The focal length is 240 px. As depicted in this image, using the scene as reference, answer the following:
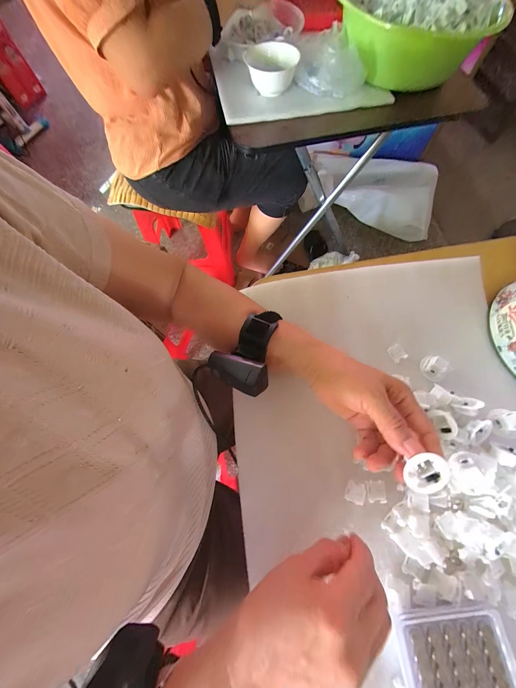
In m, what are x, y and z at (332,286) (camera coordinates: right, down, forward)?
(0.102, -0.080, 0.329)

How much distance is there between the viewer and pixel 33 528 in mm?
143

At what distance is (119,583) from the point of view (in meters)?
0.171

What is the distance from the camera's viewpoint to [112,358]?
7.55 inches

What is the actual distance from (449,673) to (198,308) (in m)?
0.417

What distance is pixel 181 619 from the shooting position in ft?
1.022

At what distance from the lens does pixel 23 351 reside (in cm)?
15.2

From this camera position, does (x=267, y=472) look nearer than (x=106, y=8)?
Yes

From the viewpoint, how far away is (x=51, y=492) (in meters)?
0.156

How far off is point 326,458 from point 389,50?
31.43 inches

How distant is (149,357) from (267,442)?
0.592 ft

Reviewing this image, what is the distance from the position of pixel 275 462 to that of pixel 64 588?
20.8 cm

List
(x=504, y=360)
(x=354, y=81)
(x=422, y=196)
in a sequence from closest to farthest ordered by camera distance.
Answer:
(x=504, y=360), (x=354, y=81), (x=422, y=196)

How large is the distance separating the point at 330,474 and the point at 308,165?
78.6 centimetres

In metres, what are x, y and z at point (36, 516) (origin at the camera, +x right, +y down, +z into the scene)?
(-0.136, 0.106, 0.146)

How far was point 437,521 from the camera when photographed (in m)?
0.254

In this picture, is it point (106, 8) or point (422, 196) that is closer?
point (106, 8)

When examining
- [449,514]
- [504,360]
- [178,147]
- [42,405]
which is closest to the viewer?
[42,405]

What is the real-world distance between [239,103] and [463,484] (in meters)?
0.862

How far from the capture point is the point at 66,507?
15.7cm

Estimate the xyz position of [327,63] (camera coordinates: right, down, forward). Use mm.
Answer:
(140, -563, 479)

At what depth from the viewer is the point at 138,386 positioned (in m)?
0.207
